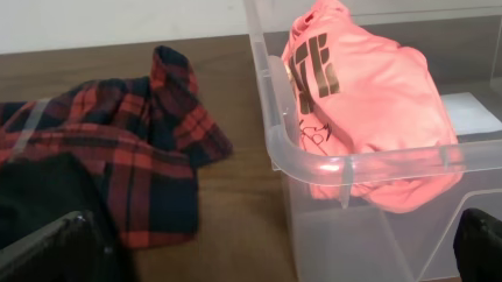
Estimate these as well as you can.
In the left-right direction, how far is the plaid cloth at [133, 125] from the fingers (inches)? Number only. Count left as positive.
+4.7

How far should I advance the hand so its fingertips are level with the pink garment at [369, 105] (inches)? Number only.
5.1

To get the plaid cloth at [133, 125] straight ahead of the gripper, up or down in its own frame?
down

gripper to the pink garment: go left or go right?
right

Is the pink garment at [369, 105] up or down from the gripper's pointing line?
down

